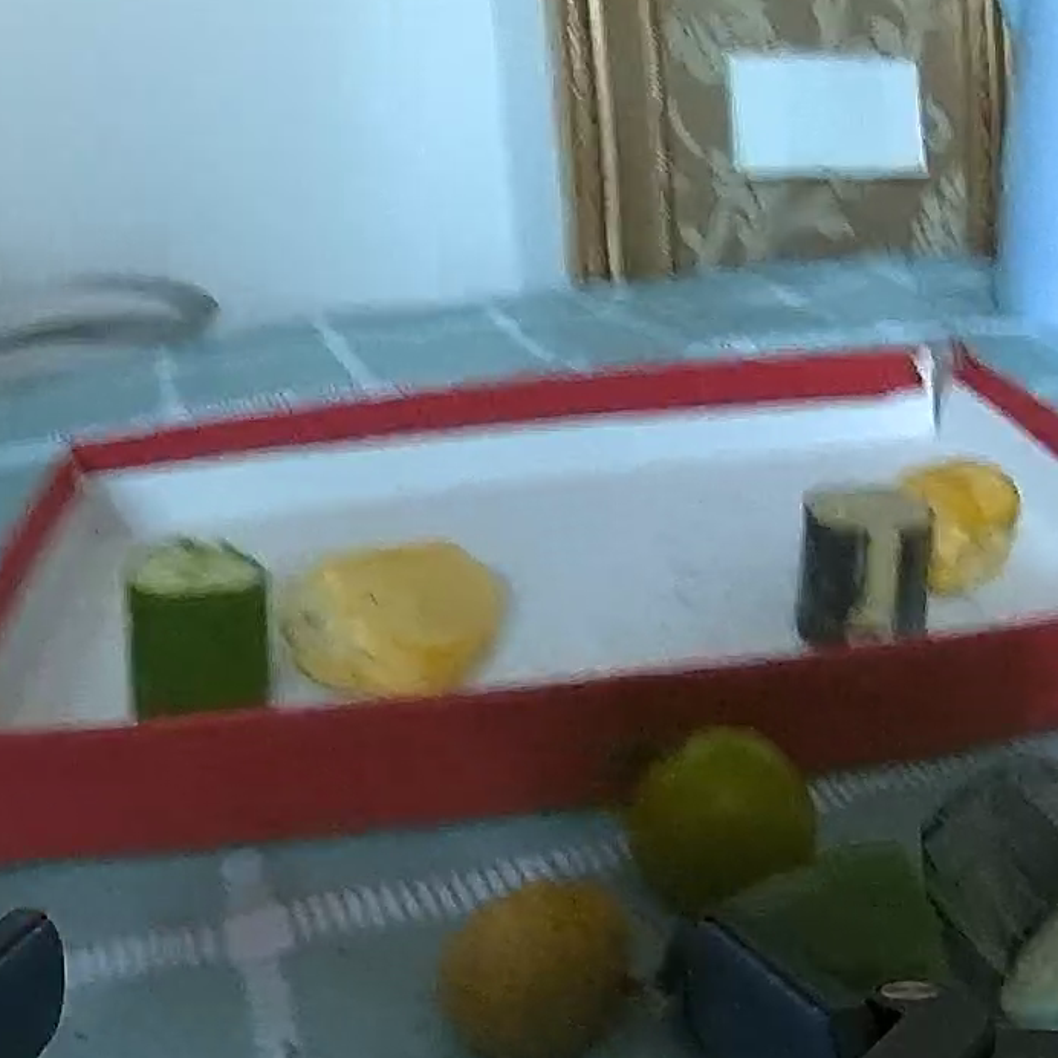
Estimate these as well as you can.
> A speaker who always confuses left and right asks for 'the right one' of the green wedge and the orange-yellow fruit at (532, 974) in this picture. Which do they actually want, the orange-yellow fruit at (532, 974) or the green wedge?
the orange-yellow fruit
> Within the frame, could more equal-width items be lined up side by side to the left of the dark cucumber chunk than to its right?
yes
